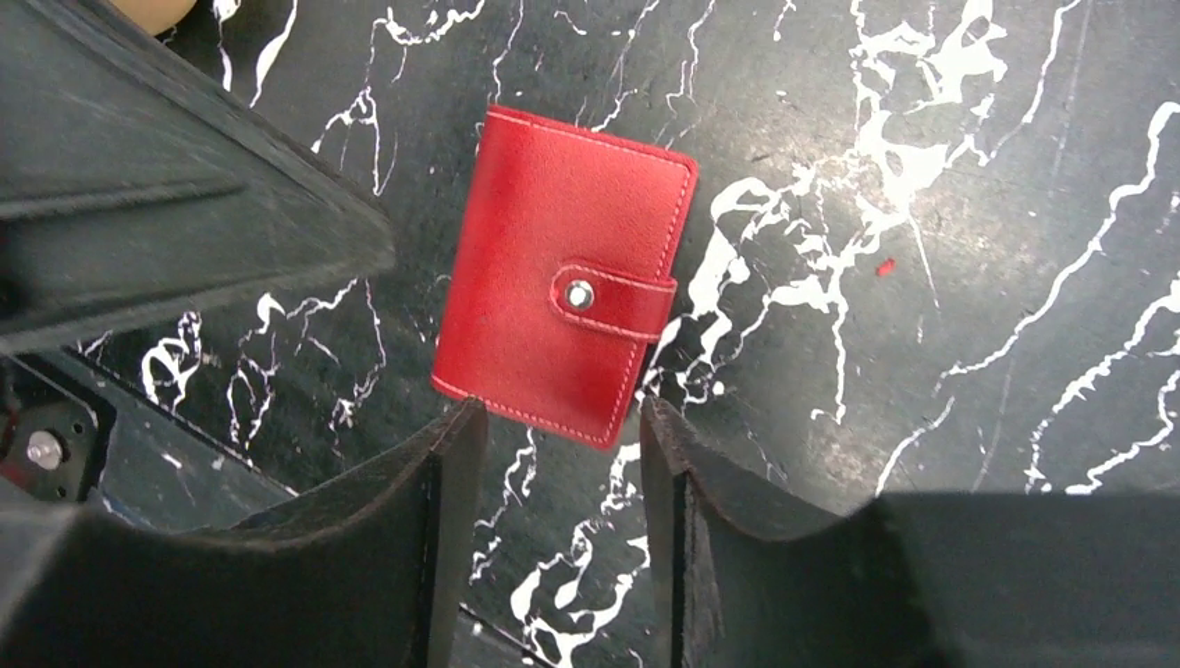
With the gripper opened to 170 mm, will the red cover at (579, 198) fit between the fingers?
Yes.
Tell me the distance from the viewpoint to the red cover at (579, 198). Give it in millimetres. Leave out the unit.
198
